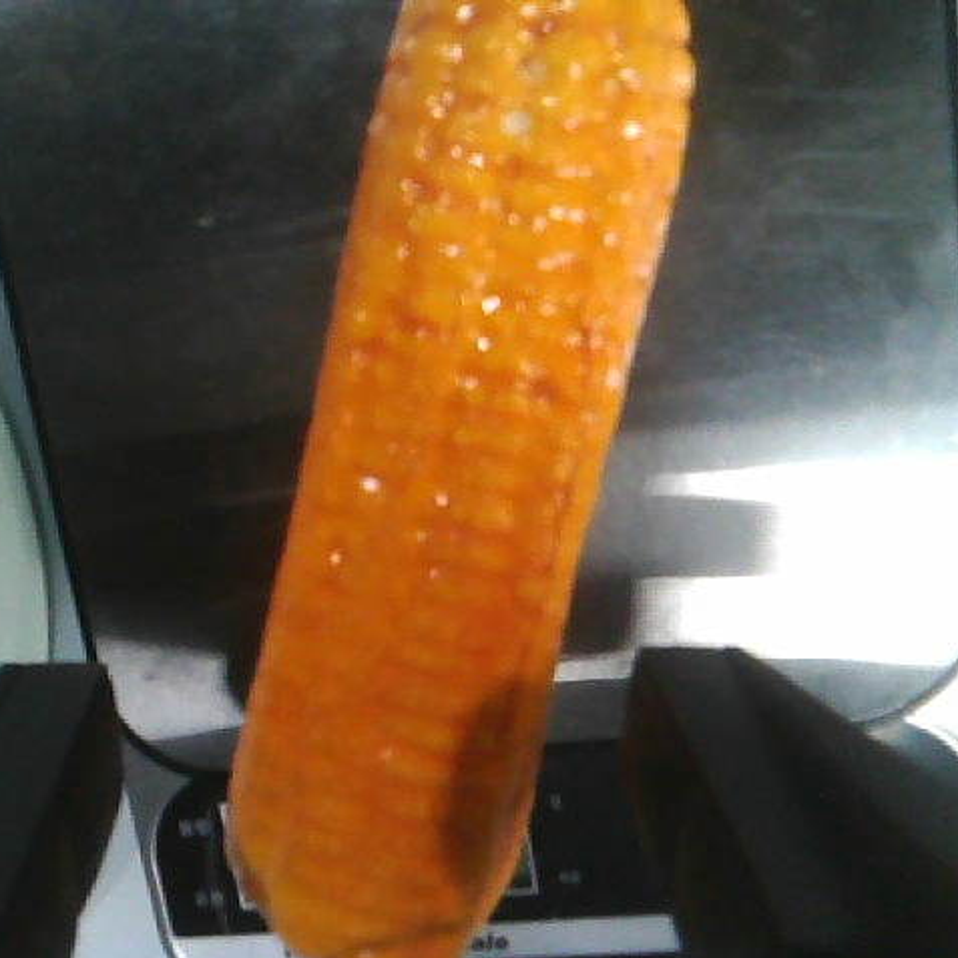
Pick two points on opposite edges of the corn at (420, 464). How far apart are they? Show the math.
Actual span ≈ 3.4 cm
Endpoints: (309, 441), (596, 502)
Span in the image = sqrt((596 - 309)^2 + (502 - 441)^2) = 293 px
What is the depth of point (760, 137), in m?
0.134
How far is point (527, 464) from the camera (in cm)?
10.8
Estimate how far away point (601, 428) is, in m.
0.110
